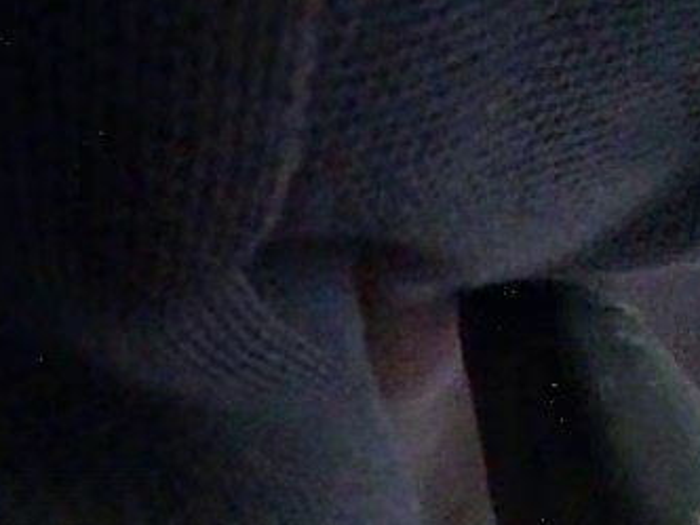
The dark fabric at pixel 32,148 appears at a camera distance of 0.06 meters.
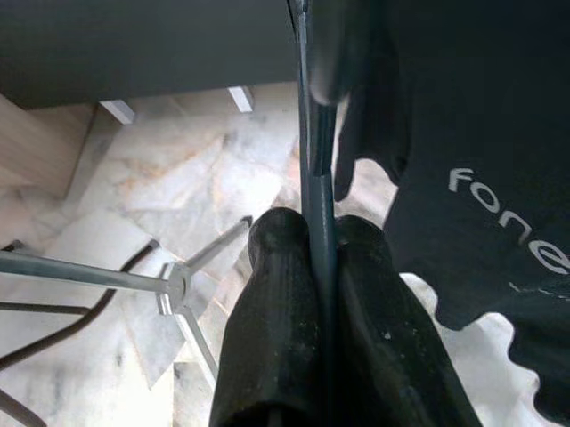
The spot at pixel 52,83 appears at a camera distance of 0.88 meters.
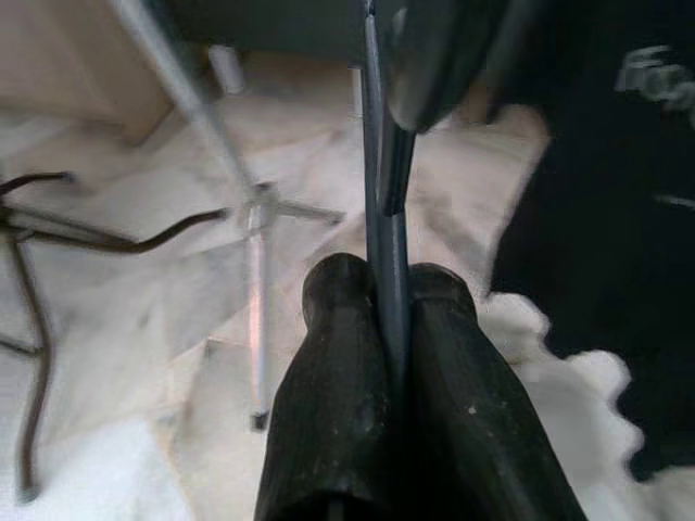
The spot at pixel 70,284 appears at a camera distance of 0.94 meters.
